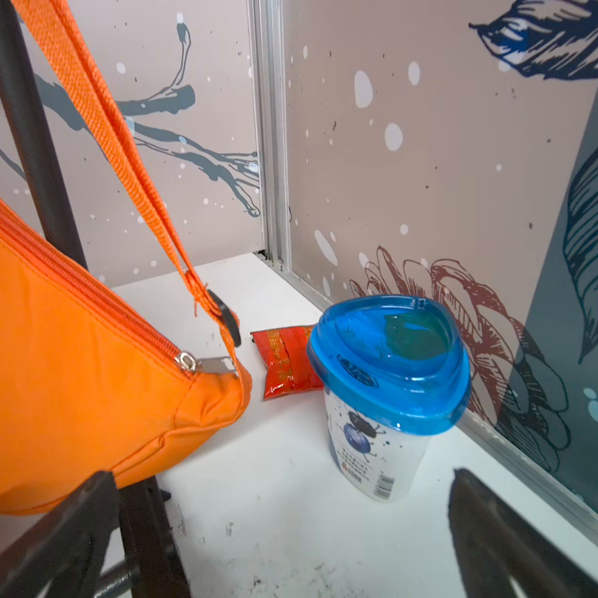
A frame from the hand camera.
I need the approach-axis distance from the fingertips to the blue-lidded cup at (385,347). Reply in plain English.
For the fingertips to be even with the blue-lidded cup at (385,347), the arm must advance 125 millimeters.
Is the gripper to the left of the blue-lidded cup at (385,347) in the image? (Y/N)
Y
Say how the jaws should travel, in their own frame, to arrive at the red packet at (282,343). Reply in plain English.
The fingertips will meet the red packet at (282,343) after a gripper-frame move of 1 millimeter left, 104 millimeters down and 221 millimeters forward.
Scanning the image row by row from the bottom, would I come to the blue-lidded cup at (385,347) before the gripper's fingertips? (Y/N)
N.
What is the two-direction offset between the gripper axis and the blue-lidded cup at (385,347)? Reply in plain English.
In the tool frame, pointing the fingers straight at the blue-lidded cup at (385,347) calls for a shift of 68 millimeters right and 42 millimeters down.
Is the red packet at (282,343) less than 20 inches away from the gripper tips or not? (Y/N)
Y
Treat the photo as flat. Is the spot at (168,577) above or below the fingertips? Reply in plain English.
In the photo, the spot at (168,577) is below the fingertips.
